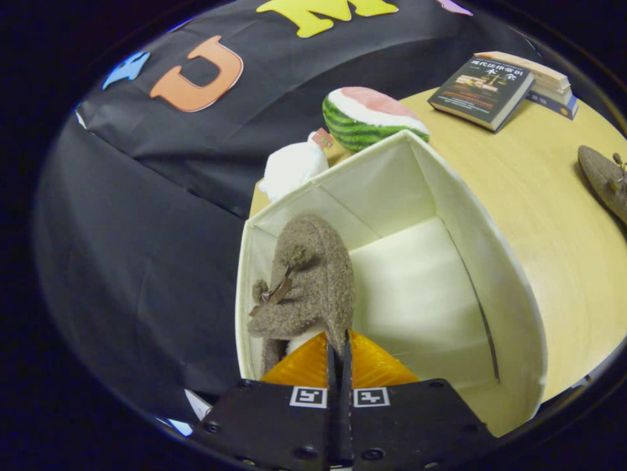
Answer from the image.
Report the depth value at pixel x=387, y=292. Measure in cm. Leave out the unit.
24.4
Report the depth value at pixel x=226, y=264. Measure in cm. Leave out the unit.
83.0
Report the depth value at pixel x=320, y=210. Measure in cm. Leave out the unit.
22.1
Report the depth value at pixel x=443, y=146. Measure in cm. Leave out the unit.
29.7
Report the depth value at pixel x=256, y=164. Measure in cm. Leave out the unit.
73.2
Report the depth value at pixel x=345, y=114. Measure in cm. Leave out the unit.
29.6
